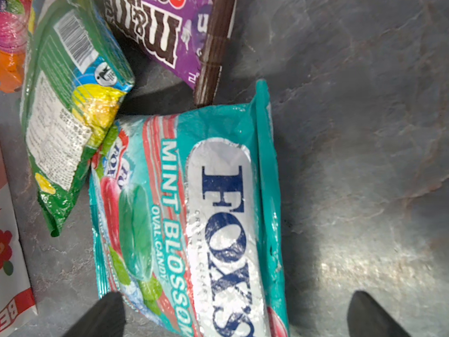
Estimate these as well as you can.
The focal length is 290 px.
In tool terms, how much left/right and up/down until the tool tip points at the teal packet near (185,184)?
[1] right: 0.021 m and up: 0.011 m
[2] left: 0.021 m and up: 0.011 m
Answer: 2
Calculate the gripper-frame translation, excluding approach, that aligns the gripper with the green packet near (78,73).
[1] left: 0.080 m and up: 0.048 m
[2] right: 0.080 m and up: 0.048 m
[3] left: 0.080 m and down: 0.048 m
[4] right: 0.080 m and down: 0.048 m
Answer: 1
Check whether the purple packet near (165,2) sits less than 0.066 m away from the jaw tips.
[1] Yes
[2] No
Answer: 2
